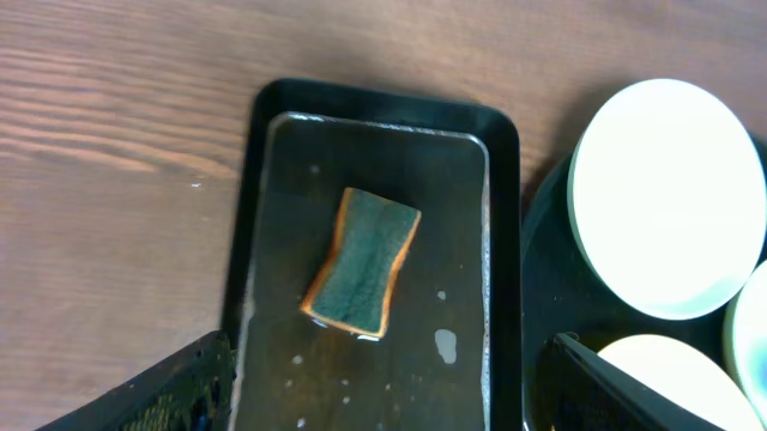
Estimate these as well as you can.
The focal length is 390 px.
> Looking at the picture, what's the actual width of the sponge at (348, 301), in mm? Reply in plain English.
The sponge at (348, 301) is approximately 46 millimetres in width.
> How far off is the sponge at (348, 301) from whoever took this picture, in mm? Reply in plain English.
From the lens, the sponge at (348, 301) is about 245 millimetres away.
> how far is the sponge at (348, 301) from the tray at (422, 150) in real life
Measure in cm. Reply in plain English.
A string stretched from the tray at (422, 150) to the sponge at (348, 301) would measure 13.2 centimetres.
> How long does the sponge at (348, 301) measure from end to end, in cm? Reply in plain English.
The longest measurement of the sponge at (348, 301) is around 8.7 centimetres.
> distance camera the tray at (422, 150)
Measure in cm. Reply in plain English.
From where the picture was taken, the tray at (422, 150) is about 30.5 centimetres away.
